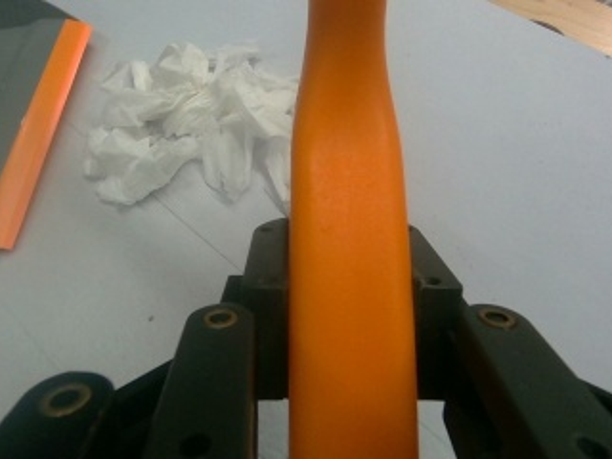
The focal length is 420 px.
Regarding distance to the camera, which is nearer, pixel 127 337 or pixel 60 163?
pixel 127 337

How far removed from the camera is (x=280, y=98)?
0.24 metres

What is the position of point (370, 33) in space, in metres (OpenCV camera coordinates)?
(0.014, -0.043, 0.091)

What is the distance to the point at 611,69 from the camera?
0.989 ft

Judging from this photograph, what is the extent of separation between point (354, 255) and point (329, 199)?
1.2 centimetres

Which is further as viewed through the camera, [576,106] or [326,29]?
[576,106]

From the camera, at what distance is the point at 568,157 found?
0.854 ft

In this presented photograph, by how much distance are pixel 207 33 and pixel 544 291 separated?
27.9cm

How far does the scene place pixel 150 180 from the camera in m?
0.23

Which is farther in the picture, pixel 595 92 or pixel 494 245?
pixel 595 92

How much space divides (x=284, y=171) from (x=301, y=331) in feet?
0.57

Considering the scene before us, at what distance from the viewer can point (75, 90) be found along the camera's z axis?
0.27m

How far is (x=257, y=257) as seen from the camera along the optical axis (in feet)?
0.29

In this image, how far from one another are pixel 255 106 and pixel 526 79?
0.649ft

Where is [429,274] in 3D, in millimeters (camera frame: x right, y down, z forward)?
(24, 9, 82)

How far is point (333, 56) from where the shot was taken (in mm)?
90

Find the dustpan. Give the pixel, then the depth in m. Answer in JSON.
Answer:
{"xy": [35, 134], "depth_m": 0.236}

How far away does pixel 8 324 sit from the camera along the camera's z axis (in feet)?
0.65
